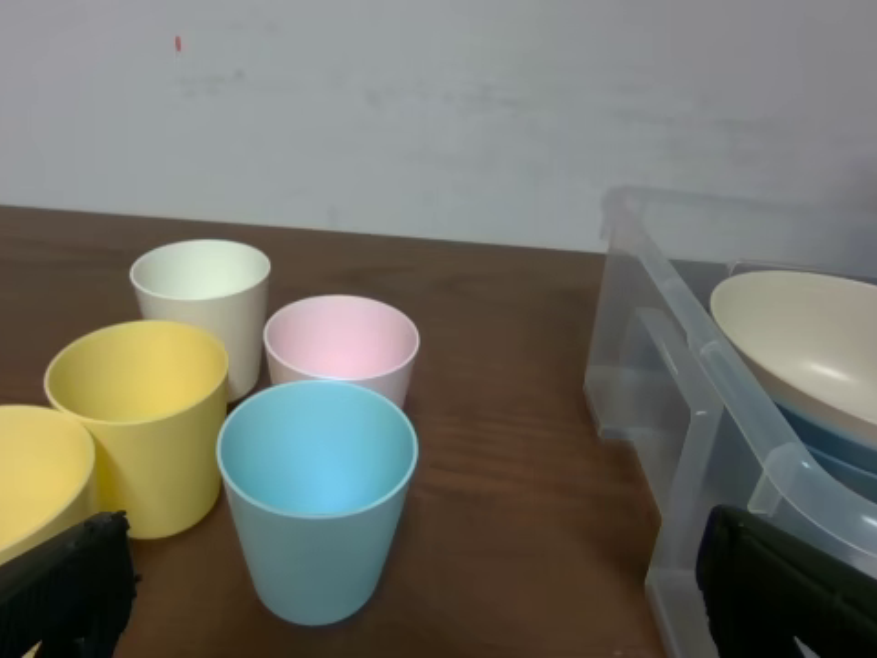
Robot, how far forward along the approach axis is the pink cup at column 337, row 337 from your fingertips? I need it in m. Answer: 0.228 meters from the fingertips.
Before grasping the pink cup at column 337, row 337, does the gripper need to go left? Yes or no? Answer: Yes
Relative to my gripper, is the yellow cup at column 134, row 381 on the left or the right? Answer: Left.
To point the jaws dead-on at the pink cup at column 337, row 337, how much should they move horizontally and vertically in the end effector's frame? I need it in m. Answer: To center the pink cup at column 337, row 337 on the tool axis, the gripper moves 0.038 meters to the left and 0.078 meters down.
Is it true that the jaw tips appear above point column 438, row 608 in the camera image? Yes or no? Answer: Yes.
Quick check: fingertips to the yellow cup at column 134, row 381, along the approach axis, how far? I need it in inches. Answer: Approximately 7.2 inches.
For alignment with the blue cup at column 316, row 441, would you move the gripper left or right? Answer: Left, judging by the image.
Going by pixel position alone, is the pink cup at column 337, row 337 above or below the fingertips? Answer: The pink cup at column 337, row 337 appears above the fingertips in the frame.
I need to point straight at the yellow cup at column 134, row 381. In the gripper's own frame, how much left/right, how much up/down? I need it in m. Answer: Go 0.135 meters to the left and 0.081 meters down.
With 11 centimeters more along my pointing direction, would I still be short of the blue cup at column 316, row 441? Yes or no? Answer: Yes
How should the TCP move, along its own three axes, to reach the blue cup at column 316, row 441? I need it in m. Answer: The fingertips will meet the blue cup at column 316, row 441 after a gripper-frame move of 0.040 meters to the left, 0.093 meters down and 0.152 meters forward.
